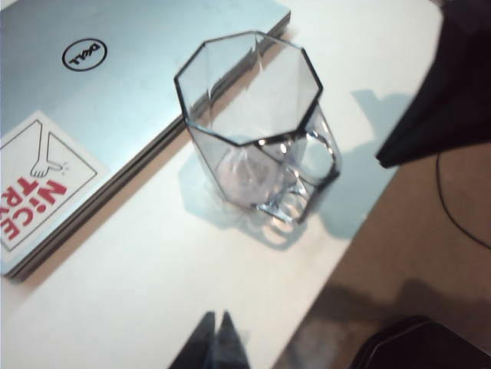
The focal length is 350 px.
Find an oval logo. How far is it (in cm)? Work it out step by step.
Pixel: (86, 53)
Edge pixels: (62, 54), (106, 54)
Span in pixels = 106 - 62 = 44 px
Real span ~ 3.9 cm
Depth = focal length * real span / span in pixels = 350 * 3.9 / 44 = 31.0 cm
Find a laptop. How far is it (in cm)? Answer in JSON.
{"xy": [89, 104], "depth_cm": 28.9}
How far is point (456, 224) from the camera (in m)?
0.997
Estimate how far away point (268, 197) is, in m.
0.262
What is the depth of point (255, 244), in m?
0.255
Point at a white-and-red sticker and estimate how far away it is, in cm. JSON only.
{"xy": [48, 171], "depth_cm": 26.1}
